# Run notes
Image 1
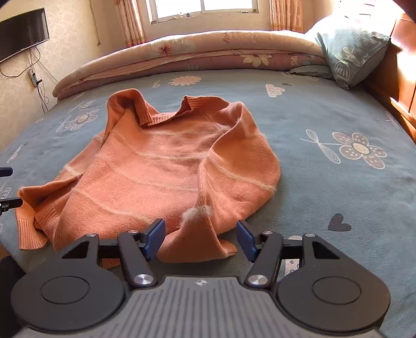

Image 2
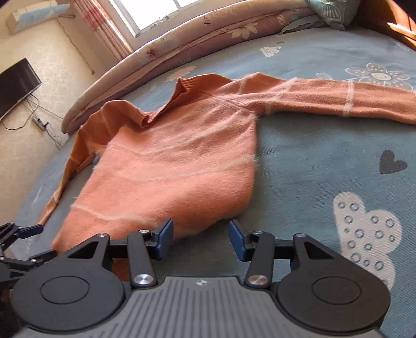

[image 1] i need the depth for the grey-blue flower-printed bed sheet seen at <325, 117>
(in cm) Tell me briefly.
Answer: That's 45.4 cm.
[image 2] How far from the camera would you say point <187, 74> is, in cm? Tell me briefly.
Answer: Approximately 66.4 cm.
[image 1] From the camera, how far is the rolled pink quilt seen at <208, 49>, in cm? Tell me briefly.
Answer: 83.0 cm, roughly.
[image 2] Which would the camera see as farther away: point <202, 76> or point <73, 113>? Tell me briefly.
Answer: Point <73, 113> is farther.
